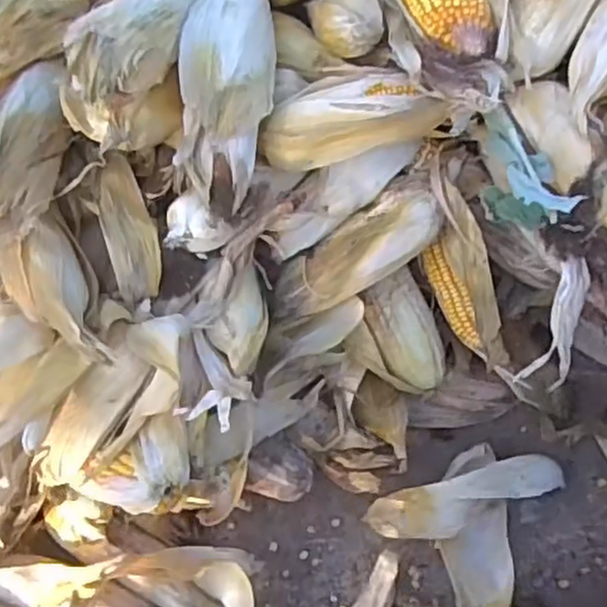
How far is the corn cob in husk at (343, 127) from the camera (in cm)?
58.0
